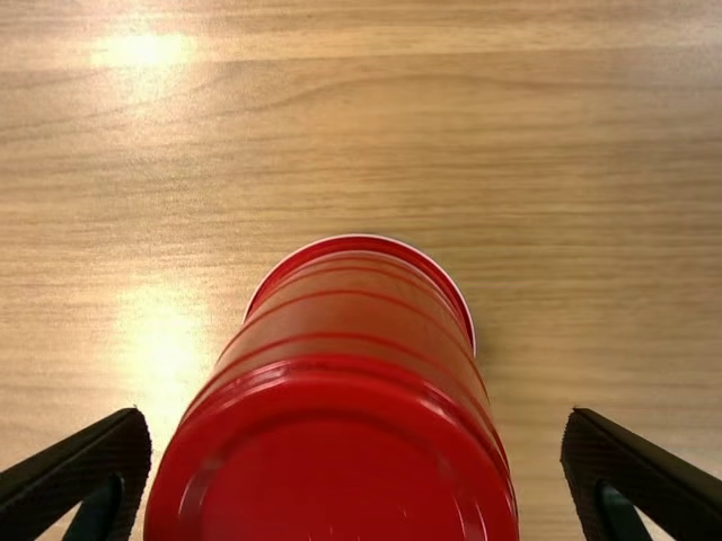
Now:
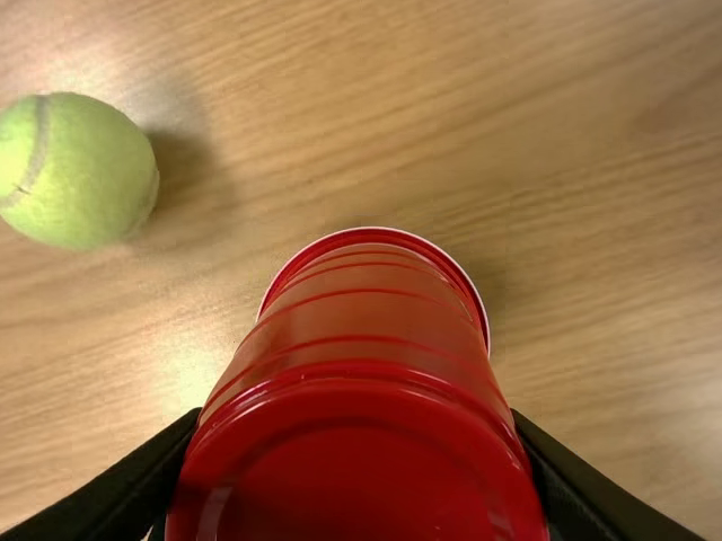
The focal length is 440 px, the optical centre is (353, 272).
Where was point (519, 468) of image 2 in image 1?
on the gripper
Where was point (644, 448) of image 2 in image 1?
out of view
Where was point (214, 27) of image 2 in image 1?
[532, 220]
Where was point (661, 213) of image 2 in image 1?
out of view
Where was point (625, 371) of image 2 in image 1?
out of view
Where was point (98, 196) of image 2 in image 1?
hidden
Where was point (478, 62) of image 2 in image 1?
out of view
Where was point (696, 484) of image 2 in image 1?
out of view
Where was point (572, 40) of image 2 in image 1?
out of view
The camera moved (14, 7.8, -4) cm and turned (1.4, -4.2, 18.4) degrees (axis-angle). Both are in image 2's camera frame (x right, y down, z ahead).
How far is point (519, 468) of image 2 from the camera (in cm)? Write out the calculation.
Match in image 1: it moves with the camera, so can't triangulate
Depth ≈ 7.0 cm
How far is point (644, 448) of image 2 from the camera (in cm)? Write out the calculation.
Match in image 1: out of view, so can't triangulate
Depth ≈ 21.2 cm
